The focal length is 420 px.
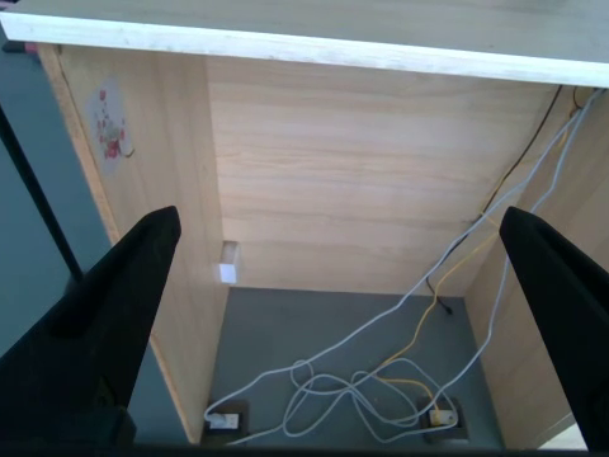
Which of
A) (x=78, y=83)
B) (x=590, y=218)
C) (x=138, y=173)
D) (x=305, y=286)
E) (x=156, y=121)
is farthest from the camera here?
(x=305, y=286)

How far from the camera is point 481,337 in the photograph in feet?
3.97

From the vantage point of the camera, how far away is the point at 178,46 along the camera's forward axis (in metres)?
0.30

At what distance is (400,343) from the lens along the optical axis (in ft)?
4.01

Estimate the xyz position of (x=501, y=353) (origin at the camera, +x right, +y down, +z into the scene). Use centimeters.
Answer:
(51.4, 32.5, 110.8)

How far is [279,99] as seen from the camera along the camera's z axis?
878 millimetres

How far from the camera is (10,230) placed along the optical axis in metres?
1.40

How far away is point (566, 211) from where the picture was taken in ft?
2.93

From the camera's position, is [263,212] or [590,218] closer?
[590,218]

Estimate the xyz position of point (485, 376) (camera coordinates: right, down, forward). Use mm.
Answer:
(500, 408, 1176)

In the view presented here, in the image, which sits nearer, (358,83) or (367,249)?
(358,83)

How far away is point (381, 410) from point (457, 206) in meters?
0.56

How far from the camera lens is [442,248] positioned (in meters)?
1.18

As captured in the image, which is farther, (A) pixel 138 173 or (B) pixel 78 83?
(A) pixel 138 173

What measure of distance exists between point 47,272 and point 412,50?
4.381ft

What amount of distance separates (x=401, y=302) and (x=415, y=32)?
1.07 meters

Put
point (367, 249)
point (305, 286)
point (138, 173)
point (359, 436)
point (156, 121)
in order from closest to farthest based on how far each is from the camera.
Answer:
point (138, 173) < point (156, 121) < point (359, 436) < point (367, 249) < point (305, 286)

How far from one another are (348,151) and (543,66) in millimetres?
673

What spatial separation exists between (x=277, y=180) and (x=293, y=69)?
275 millimetres

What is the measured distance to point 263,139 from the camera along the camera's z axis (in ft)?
3.10

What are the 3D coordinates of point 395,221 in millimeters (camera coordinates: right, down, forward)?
(237, -16, 1115)

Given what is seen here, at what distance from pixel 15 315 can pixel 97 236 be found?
311 mm

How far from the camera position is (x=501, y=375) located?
1.10m
